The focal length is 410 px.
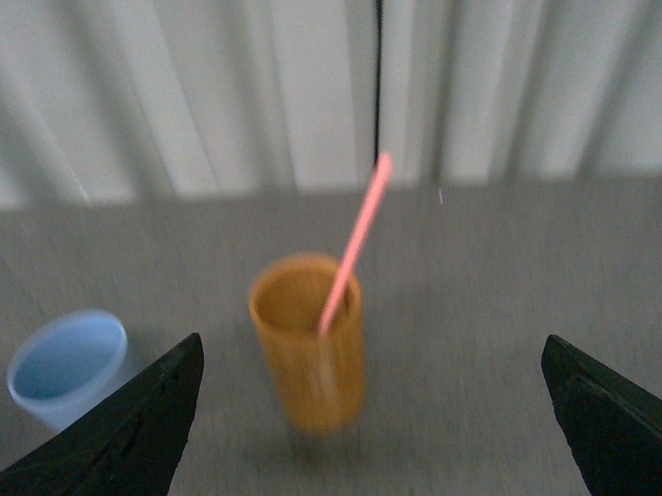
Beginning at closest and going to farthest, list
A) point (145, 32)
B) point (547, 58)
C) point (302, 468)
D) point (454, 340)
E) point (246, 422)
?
point (302, 468) → point (246, 422) → point (454, 340) → point (145, 32) → point (547, 58)

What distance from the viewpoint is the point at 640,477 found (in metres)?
0.07

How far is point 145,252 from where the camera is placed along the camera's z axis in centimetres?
49.7

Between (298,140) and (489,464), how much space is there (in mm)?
475

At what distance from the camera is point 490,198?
528 millimetres

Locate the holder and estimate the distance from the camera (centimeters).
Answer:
(311, 362), 27.2 centimeters

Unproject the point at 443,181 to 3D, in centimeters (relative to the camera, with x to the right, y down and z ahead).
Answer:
(15.2, -9.8, 55.9)

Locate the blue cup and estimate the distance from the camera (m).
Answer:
(67, 366), 0.332 m

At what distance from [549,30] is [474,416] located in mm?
503

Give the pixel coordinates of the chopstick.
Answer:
[357, 243]

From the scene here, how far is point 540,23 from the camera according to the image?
531 millimetres

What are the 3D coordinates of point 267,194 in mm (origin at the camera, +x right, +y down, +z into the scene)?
(-87, -79, 556)

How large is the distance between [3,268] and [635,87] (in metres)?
0.87

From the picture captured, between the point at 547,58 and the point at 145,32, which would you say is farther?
the point at 547,58

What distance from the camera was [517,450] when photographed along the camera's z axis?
31.5 cm

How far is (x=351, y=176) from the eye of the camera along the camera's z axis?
57.2 centimetres

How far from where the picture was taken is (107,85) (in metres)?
0.57

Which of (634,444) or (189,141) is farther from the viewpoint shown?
(189,141)

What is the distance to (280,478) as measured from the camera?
0.31 m

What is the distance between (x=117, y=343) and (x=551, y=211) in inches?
19.54
